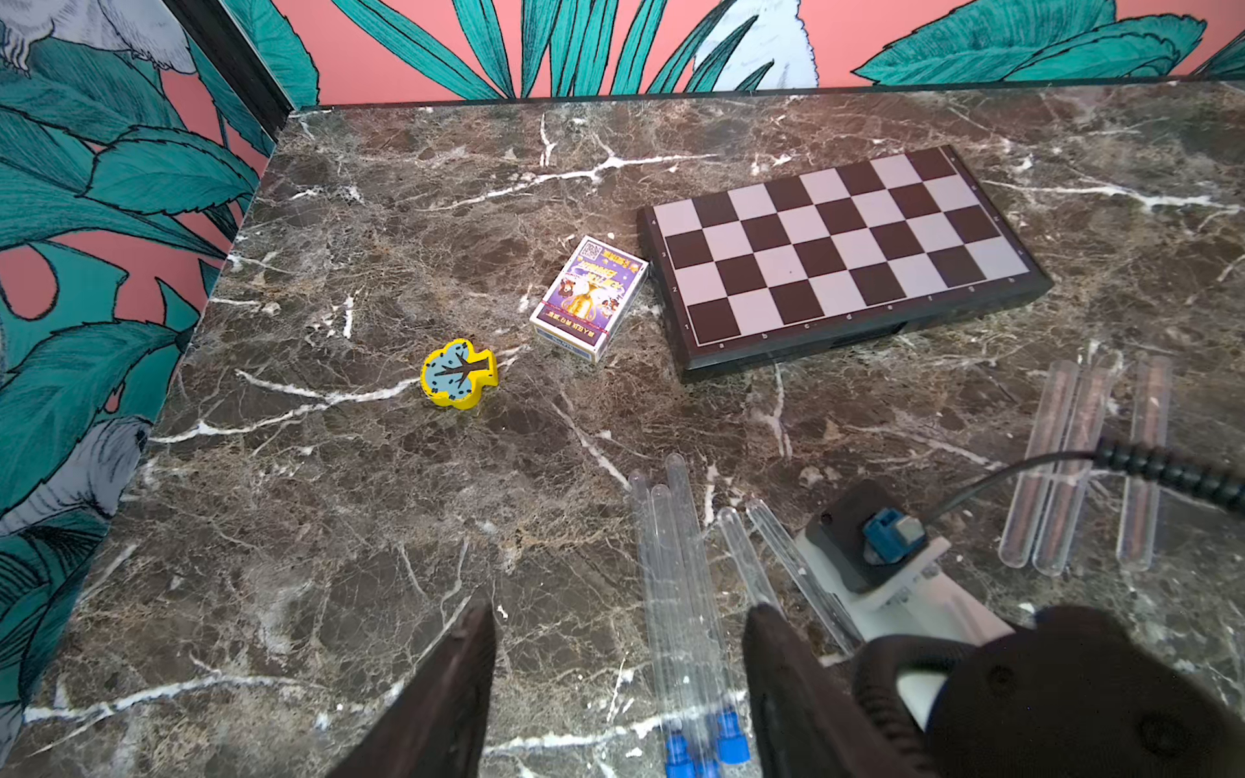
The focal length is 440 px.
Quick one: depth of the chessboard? Depth: 336 mm.
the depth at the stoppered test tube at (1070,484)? Roughly 290 mm from the viewpoint.
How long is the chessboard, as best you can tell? 278 mm end to end.
